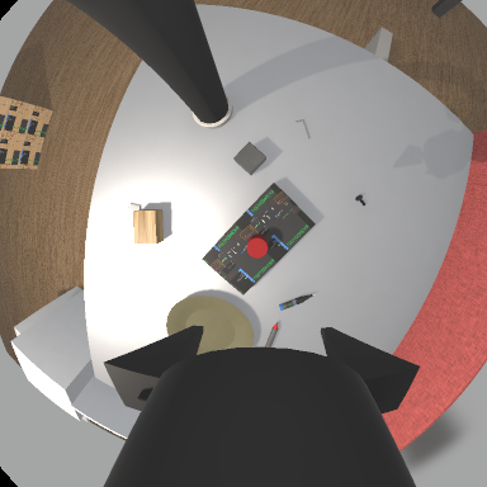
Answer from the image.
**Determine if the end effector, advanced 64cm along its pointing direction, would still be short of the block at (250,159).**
No.

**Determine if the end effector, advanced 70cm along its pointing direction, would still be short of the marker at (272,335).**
No.

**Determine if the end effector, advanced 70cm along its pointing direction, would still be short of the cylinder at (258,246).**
No.

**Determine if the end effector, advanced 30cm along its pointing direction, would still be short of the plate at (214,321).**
Yes.

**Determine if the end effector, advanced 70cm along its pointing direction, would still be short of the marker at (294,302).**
No.

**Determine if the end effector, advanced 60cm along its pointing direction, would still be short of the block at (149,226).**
No.

